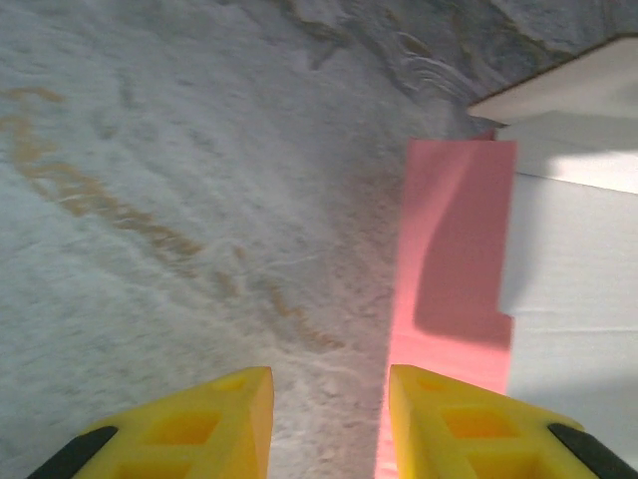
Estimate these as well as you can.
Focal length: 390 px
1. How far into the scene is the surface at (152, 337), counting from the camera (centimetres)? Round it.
around 10 centimetres
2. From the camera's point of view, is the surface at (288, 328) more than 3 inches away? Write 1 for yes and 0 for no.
1
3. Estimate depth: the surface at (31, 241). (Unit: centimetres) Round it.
around 9 centimetres
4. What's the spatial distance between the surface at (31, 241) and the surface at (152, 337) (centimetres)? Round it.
around 4 centimetres
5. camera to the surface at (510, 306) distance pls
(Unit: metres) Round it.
around 0.16 metres
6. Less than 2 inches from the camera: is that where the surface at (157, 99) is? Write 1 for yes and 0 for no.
0
